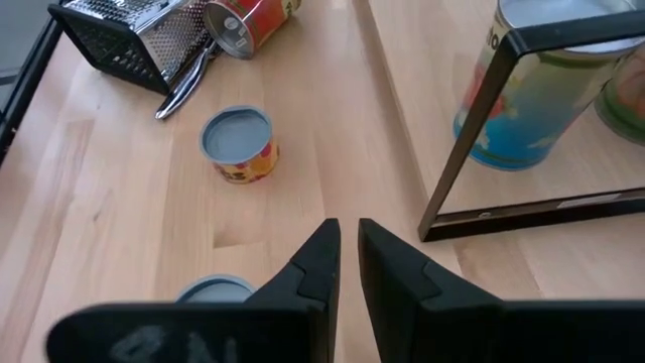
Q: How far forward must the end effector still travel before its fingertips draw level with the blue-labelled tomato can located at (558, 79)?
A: approx. 64 mm
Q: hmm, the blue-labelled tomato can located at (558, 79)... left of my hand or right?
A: right
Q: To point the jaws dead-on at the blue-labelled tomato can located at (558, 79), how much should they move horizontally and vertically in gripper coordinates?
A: 100 mm to the right and 47 mm up
